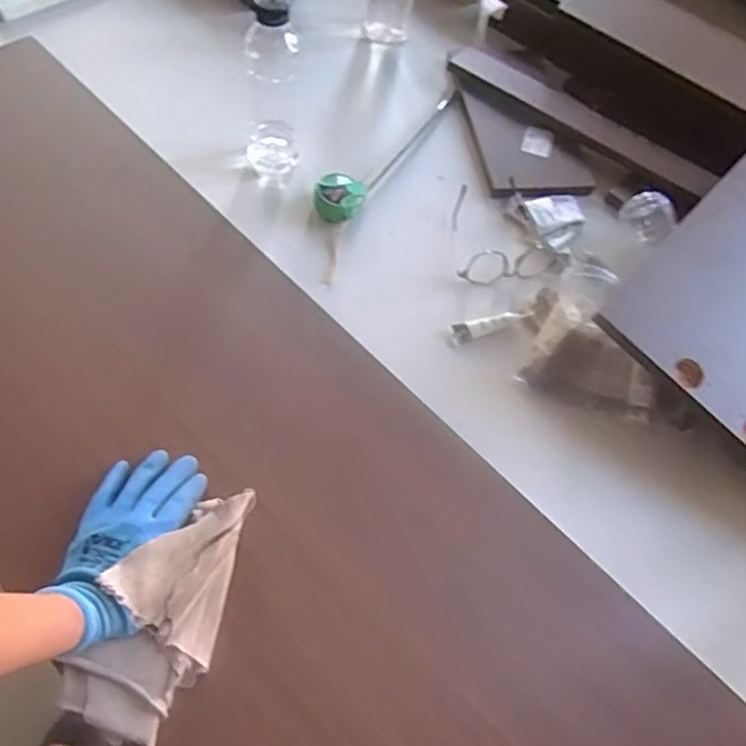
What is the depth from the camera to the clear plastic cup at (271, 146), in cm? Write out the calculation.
Edges: (271, 120), (271, 179)
True size across the view ~ 8.1 cm
Size in the image = 179 - 120 = 59 px
Focal length ~ 640 px
Distance = focal length * true size / size in the image = 640 * 8.1 / 59 = 87.9 cm
